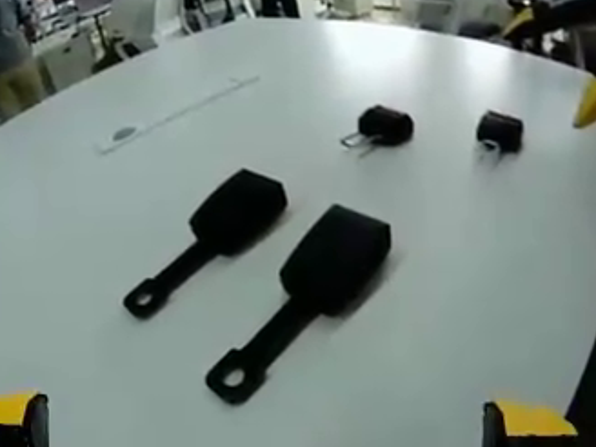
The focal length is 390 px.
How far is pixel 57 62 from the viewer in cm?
214.3

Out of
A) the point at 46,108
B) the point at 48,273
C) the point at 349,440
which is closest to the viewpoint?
the point at 349,440

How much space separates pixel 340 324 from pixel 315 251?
0.167ft

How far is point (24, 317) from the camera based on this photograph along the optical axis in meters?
0.268

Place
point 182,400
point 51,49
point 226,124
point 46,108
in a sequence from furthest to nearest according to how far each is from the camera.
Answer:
point 51,49
point 46,108
point 226,124
point 182,400

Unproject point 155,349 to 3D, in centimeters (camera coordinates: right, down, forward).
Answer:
(-9.6, 8.7, 24.1)

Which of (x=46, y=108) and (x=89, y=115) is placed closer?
(x=89, y=115)

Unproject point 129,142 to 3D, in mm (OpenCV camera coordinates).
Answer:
(-231, -112, 488)

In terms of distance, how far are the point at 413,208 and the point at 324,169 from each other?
0.329 feet

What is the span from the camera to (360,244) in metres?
0.253

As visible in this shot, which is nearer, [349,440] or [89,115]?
[349,440]

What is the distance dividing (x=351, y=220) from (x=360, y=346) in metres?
0.086

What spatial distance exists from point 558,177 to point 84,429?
0.458 metres

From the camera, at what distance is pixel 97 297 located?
28.1 cm

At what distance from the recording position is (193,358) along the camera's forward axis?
23.4 cm

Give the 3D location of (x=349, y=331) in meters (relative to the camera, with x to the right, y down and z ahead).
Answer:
(0.034, 0.069, 0.238)

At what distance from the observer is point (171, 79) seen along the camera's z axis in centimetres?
68.1

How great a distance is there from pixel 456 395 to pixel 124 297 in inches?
9.76

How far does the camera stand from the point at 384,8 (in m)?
4.147

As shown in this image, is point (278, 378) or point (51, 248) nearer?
point (278, 378)

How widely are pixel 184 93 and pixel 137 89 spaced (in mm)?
146

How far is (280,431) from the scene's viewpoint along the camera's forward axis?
0.193 metres

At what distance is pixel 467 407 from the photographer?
7.38 inches
